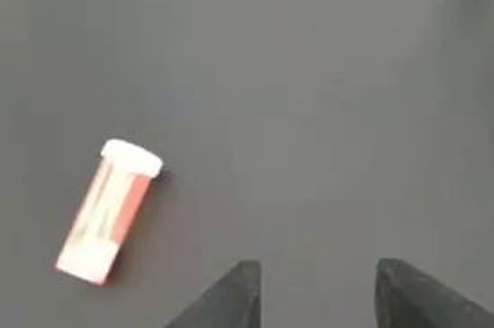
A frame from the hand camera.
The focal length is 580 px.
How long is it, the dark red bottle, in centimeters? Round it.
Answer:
About 6 centimetres.
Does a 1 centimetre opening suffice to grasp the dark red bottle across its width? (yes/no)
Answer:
No.
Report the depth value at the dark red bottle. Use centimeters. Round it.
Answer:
About 26 centimetres.
